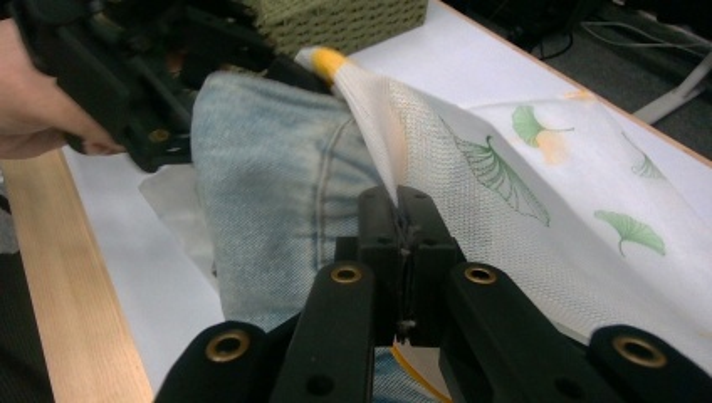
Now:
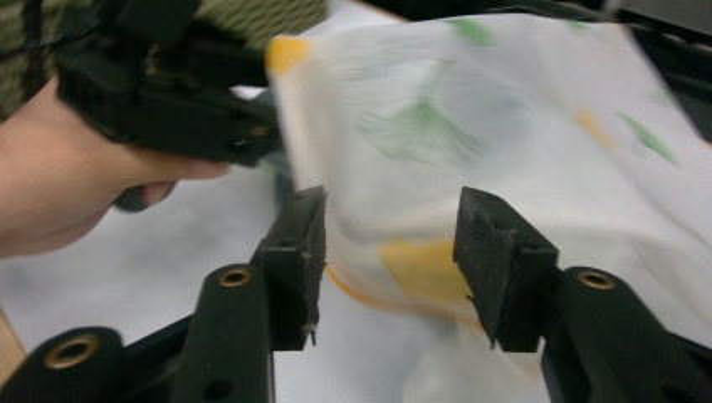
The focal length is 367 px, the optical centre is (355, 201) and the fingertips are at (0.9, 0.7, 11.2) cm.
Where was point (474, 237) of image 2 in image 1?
[587, 360]
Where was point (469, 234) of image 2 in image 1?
[586, 359]
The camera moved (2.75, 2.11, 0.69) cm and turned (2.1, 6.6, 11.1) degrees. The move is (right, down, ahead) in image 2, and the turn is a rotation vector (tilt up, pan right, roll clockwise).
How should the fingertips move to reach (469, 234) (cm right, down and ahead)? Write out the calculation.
Same point in image 1: (586, 359)
Lens distortion: small
Corrected for the turn = (586, 359) rotated by (-2.1, -6.6, -11.1) degrees = (559, 323)
Shift in x = 559 - 469 = 90 px
Pixels from centre = 559 - 355 = 204 px
Depth = (focal length · move right - pixels from centre · move ahead) / shift = (367 · 2.75 - 204 · 0.69) / 90 = (1009.25 - 140.76) / 90 = 868.49 / 90 = 9.6 cm
Right of the camera = (x - centre x) · depth / focal length = (469 - 355) · 9.6 / 367 = 3.0 cm
Down from the camera = (y - centre y) · depth / focal length = (234 - 201) · 9.6 / 367 = 0.9 cm
Offset = (right, down, depth) - fingertips = (3.0, 0.9, 9.6) - (0.9, 0.7, 11.2) = (2.1, 0.2, -1.6) cm
Would the fingertips close on that exact spot? maybe
